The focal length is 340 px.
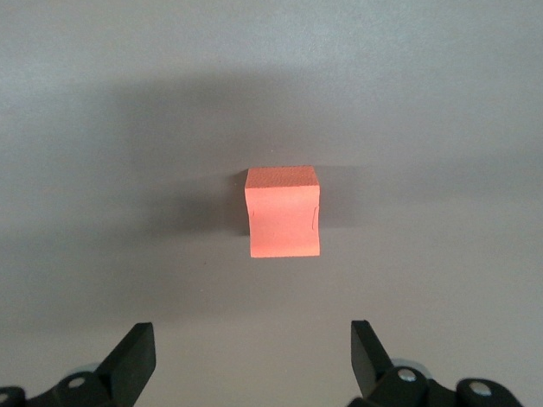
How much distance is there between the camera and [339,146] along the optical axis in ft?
1.026

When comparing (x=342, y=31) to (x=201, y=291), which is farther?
(x=201, y=291)

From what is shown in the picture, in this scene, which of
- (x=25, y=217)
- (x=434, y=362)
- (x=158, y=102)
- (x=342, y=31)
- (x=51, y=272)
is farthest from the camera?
(x=434, y=362)

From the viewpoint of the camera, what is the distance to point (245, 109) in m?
0.302

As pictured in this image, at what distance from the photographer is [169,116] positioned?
0.305m

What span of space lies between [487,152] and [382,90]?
0.119 m

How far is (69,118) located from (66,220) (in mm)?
107

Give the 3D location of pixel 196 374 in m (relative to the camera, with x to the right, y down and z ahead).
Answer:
(-0.096, 0.219, 0.425)

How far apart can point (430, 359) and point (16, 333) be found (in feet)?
1.666

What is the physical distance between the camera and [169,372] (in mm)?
424

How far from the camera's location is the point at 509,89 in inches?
11.43

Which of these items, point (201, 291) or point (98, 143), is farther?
point (201, 291)

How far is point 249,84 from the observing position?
294 mm

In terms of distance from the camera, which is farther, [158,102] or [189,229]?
[189,229]

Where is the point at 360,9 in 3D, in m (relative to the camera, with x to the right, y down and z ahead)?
(0.073, -0.158, 0.270)

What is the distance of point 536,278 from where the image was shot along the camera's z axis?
36.2 cm

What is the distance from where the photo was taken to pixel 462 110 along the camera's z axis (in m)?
0.298

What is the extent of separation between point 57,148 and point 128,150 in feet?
0.224

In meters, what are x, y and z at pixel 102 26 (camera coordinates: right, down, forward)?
(-0.141, -0.148, 0.279)

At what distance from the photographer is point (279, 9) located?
0.892ft

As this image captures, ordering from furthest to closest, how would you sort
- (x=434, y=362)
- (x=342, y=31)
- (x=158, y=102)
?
(x=434, y=362) → (x=158, y=102) → (x=342, y=31)

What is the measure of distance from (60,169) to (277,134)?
21.5 centimetres

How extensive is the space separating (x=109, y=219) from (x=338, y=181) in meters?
0.237
